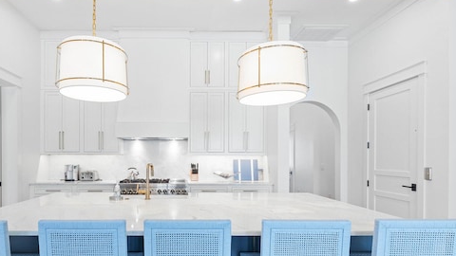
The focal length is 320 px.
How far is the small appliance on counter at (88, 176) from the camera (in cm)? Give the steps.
Edges: (79, 178), (100, 178)
Physical size ≈ 33.0 cm
Size in the image = 100 − 79 = 21 px
Depth = focal length × physical size ÷ size in the image = 320 × 33.0 ÷ 21 = 502.9 cm
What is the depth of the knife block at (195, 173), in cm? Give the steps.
Edges: (194, 163), (194, 181)
Physical size ≈ 29.0 cm
Size in the image = 181 − 163 = 18 px
Depth = focal length × physical size ÷ size in the image = 320 × 29.0 ÷ 18 = 515.6 cm
